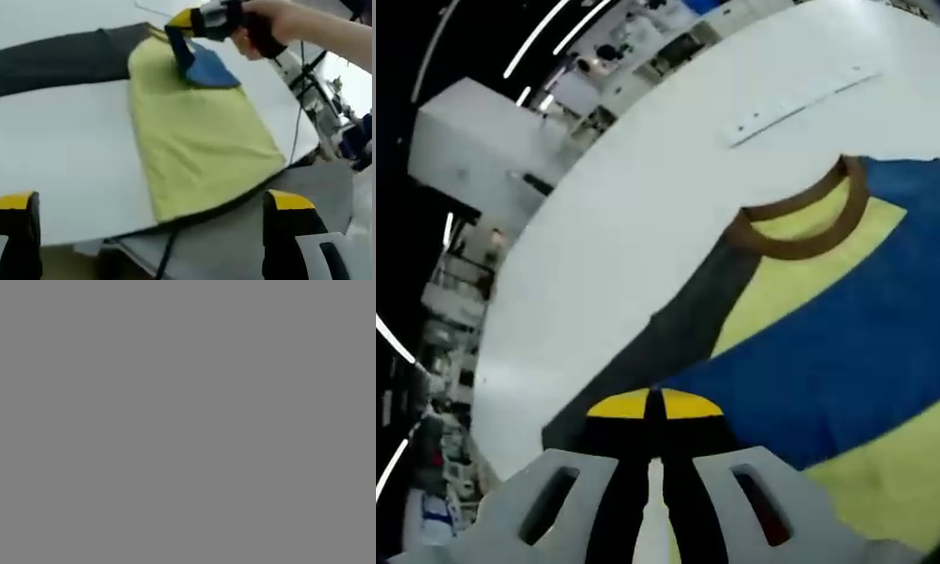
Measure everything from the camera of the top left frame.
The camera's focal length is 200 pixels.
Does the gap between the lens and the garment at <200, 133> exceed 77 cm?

No

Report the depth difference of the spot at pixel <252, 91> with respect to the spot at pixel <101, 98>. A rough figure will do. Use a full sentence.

The extra depth of the spot at pixel <252, 91> over the spot at pixel <101, 98> is 32 cm.

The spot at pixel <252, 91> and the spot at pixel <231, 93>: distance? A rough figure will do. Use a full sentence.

The vector from the spot at pixel <252, 91> to the spot at pixel <231, 93> has a length of 13 cm.

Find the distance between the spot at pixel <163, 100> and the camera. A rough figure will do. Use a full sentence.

The camera is separated from the spot at pixel <163, 100> by 34 cm.

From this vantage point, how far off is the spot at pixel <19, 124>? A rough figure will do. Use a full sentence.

The distance from the camera to the spot at pixel <19, 124> comes out to 18 cm.

